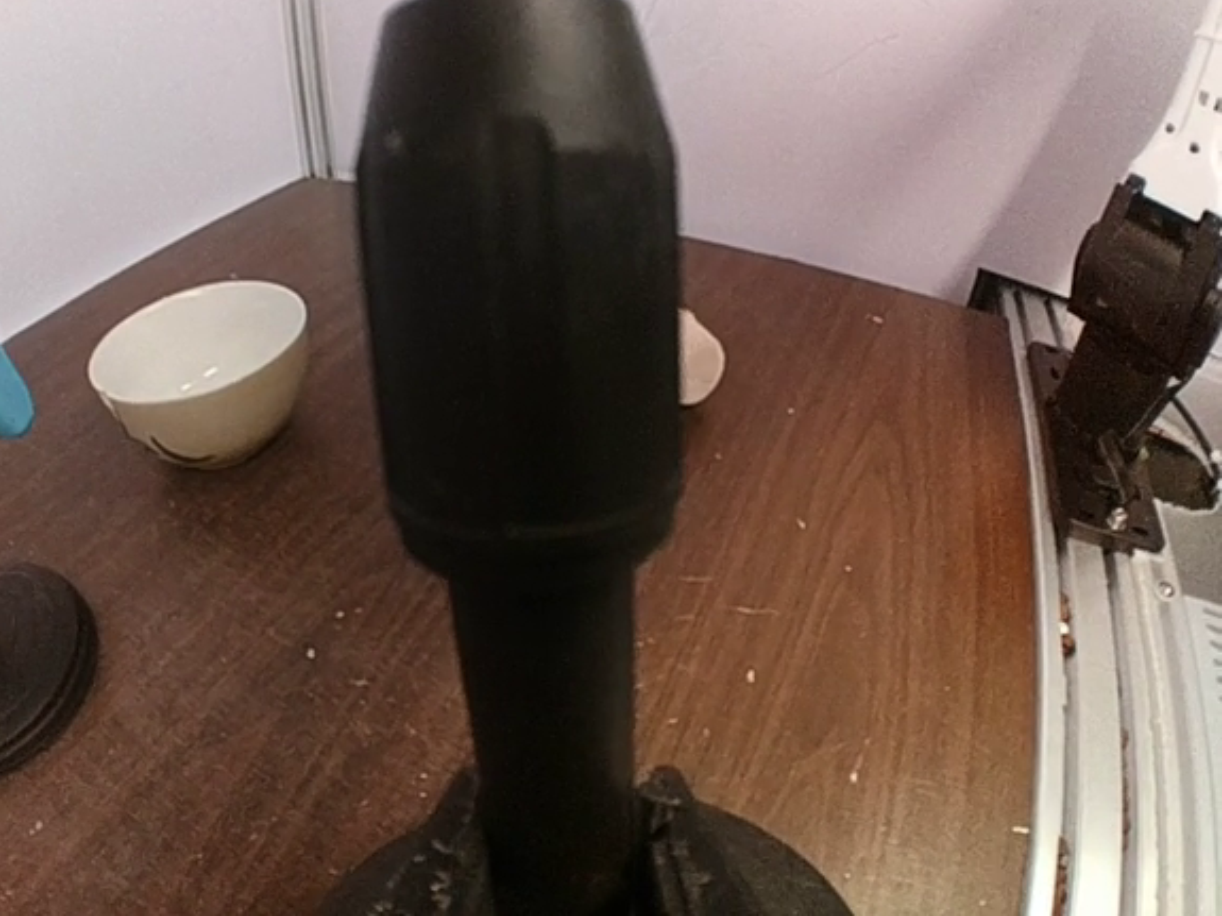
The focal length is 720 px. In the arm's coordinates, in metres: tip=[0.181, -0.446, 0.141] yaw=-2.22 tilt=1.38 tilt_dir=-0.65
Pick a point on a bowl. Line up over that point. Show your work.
Bowl: pixel (198, 400)
Spot straight below the gripper: (567, 797)
Gap right in the image ≈ -0.160 m
Gap up in the image ≈ 0.192 m
Image right, in the arm's axes = (cos(yaw), sin(yaw)) = (cos(-2.22), sin(-2.22)) = (-0.605, -0.797)
Image up, in the arm's axes = (-sin(yaw), cos(yaw)) = (0.797, -0.605)
Move = gap right · image right + gap up · image up = -0.160 · (-0.605, -0.797) + 0.192 · (0.797, -0.605) = (0.250, 0.011) m
New position = tip + move = (0.181, -0.446) + (0.250, 0.011) = (0.431, -0.435) m
Distance to move = √(0.250² + 0.011²) = 0.250 m
Already lined up (within 0.02 m)? 0.250 ≥ 0.02, so no
